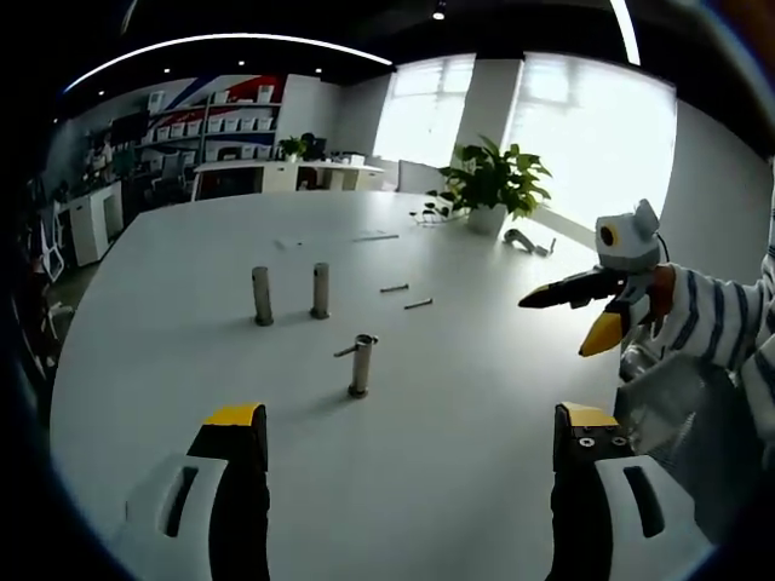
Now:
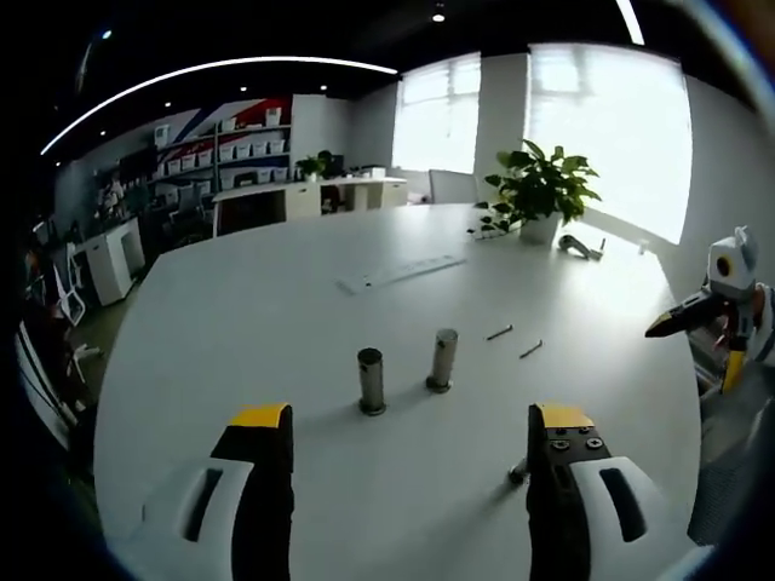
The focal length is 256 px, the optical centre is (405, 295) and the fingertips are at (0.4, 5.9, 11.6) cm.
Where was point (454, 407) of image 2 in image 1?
[328, 331]
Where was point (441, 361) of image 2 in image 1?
[319, 291]
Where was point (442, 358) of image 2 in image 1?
[320, 289]
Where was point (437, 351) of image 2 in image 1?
[315, 281]
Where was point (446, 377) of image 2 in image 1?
[324, 305]
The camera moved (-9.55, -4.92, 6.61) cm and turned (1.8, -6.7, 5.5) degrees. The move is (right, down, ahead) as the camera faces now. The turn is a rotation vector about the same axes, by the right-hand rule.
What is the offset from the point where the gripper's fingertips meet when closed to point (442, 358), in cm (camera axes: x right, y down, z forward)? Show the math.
Same point in image 1: (320, 289)
Lens distortion: small
Without the rotation = (320, 289) rotated by (-1.8, 6.7, -5.5) degrees = (352, 304)
Parallax in x = 352 − 442 = -90 px
Pixels from centre = 352 − 405 = -53 px
Depth = (focal length × move right − pixels from centre × move ahead) ÷ parallax = (256 × (-9.55) − (-53) × 6.61) ÷ (-90) = (-2444.8 − (-350.33)) ÷ (-90) = -2094.47 ÷ (-90) = 23.3 cm
Right of the camera ≈ 3.4 cm
Down from the camera ≈ 6.0 cm
From the fingertips = (right, down, depth) − fingertips = (3.4, 6.0, 23.3) − (0.4, 5.9, 11.6) = (3.0, 0.1, 11.7) cm
Is that point where the fingertips would close? no
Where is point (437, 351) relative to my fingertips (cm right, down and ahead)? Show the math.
Same point in image 1: (315, 281)
Lens distortion: small
Without the rotation = (315, 281) rotated by (-1.8, 6.7, -5.5) degrees = (347, 296)
Parallax in x = 347 − 437 = -90 px
Pixels from centre = 347 − 405 = -58 px
Depth = (focal length × move right − pixels from centre × move ahead) ÷ parallax = (256 × (-9.55) − (-58) × 6.61) ÷ (-90) = (-2444.8 − (-383.38)) ÷ (-90) = -2061.42 ÷ (-90) = 22.9 cm
Right of the camera ≈ 2.9 cm
Down from the camera ≈ 5.2 cm
From the fingertips = (right, down, depth) − fingertips = (2.9, 5.2, 22.9) − (0.4, 5.9, 11.6) = (2.5, -0.7, 11.3) cm
Is that point where the fingertips would close? no
